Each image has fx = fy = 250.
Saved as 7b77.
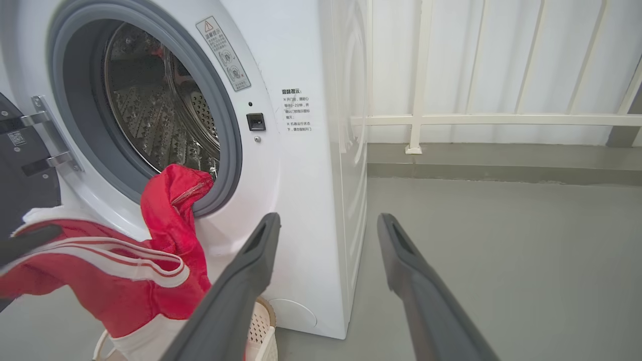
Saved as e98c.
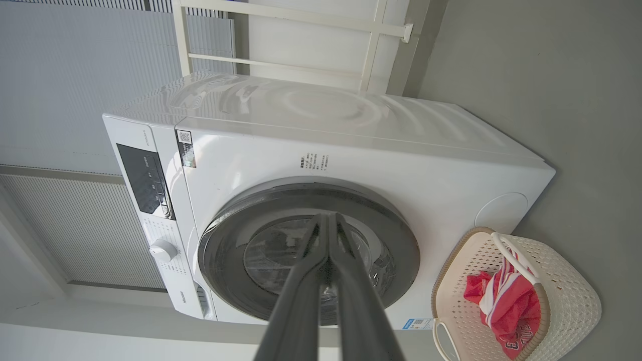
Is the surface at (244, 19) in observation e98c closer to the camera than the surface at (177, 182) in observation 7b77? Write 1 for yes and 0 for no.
0
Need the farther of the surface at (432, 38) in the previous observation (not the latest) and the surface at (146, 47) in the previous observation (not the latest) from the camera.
The surface at (432, 38) in the previous observation (not the latest).
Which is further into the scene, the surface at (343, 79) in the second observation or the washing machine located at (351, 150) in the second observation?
The surface at (343, 79) in the second observation.
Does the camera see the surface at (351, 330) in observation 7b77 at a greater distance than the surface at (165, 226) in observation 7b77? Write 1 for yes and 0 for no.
1
